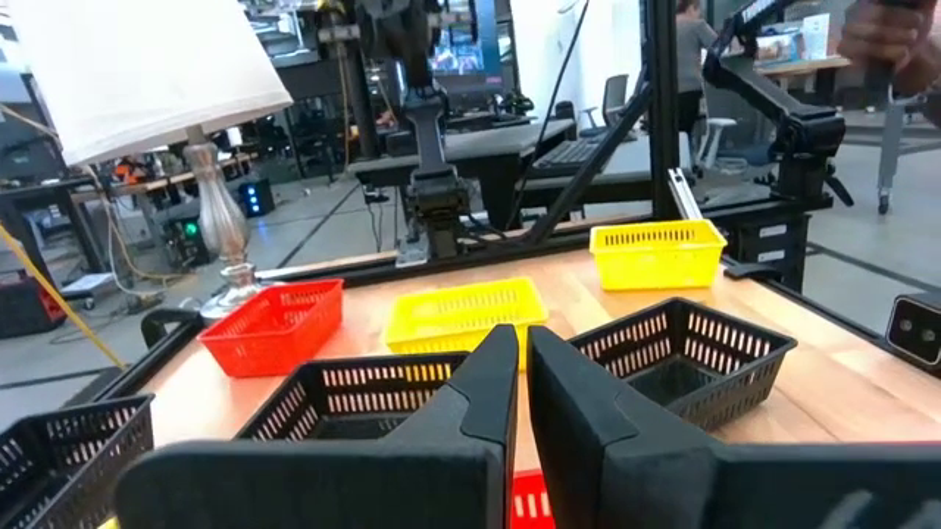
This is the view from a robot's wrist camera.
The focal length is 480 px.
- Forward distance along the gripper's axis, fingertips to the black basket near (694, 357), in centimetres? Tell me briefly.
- Roughly 26.6 cm ahead of the tips.
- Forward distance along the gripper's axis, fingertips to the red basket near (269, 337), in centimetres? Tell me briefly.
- Roughly 33.7 cm ahead of the tips.
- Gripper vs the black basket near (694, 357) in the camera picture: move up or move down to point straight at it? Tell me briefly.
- Down, in its own frame.
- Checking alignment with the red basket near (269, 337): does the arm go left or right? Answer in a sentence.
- I'd say left.
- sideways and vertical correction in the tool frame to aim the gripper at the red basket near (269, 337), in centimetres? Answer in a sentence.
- It's 22.1 cm to the left and 17.7 cm down.
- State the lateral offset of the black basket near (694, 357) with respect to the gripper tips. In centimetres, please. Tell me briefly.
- 18.1 cm to the right or so.
